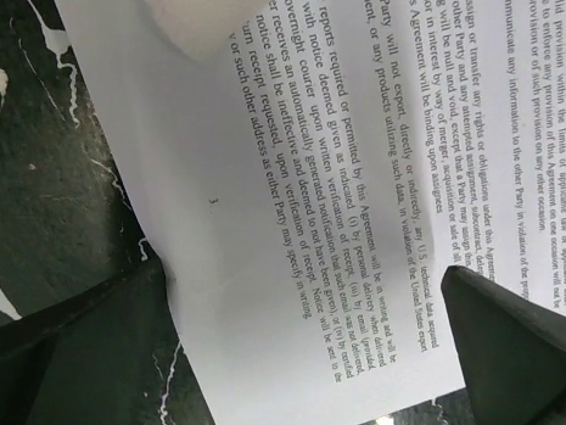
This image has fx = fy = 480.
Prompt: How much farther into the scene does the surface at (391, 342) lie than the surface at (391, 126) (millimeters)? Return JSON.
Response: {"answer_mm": 31}

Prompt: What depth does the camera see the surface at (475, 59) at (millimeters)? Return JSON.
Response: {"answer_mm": 148}

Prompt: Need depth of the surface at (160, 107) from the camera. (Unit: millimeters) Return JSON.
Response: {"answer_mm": 146}

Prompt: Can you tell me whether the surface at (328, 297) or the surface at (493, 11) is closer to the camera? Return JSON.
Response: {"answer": "surface at (493, 11)"}

